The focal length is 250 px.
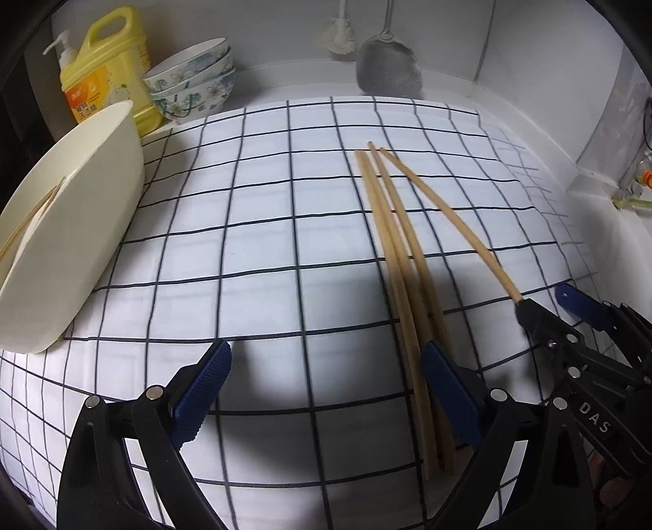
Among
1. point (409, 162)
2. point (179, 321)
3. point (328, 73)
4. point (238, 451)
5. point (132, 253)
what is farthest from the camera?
point (328, 73)

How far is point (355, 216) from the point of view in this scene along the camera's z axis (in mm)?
164

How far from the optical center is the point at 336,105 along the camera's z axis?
0.224 m

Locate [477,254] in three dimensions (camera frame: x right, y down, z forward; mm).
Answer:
(106, -13, 153)

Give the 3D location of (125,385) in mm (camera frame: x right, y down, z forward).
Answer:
(-118, 67, 101)

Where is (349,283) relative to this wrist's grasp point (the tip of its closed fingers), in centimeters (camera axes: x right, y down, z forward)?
(1.3, -2.9, 1.0)

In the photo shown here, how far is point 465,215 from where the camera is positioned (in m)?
0.170

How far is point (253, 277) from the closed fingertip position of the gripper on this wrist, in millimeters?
54

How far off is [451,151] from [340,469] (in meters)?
0.280

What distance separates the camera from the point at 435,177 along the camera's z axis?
0.191m

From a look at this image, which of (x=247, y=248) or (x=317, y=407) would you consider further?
(x=247, y=248)

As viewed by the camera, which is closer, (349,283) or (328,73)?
(349,283)

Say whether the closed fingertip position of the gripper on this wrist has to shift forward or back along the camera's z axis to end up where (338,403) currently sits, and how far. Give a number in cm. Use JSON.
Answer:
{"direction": "back", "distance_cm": 2.3}

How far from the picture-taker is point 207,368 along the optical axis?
8.4 cm

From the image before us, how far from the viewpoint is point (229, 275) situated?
0.462 feet

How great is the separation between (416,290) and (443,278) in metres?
0.023

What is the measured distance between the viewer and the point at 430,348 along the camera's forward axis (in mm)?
100

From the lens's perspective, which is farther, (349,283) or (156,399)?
(349,283)

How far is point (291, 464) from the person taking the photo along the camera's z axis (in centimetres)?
9.1

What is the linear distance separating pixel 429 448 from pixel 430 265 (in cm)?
10.7

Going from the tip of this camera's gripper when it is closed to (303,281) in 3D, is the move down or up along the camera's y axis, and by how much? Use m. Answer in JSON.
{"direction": "up", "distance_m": 0.030}

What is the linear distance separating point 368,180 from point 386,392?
148 millimetres

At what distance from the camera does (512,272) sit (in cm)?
14.6

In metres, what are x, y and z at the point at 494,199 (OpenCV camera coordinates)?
(0.151, -0.066, 0.181)

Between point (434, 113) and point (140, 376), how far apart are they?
0.361 m

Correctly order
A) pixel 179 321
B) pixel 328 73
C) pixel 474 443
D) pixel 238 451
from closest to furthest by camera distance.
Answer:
pixel 474 443, pixel 238 451, pixel 179 321, pixel 328 73

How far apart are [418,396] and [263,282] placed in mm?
104
